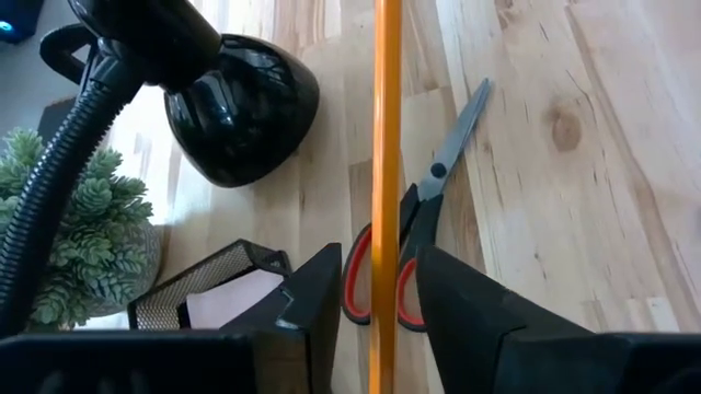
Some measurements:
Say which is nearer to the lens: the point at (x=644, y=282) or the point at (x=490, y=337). point at (x=490, y=337)
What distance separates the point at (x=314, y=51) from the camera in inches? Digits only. 13.6
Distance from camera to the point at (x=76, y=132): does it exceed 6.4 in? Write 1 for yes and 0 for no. 1
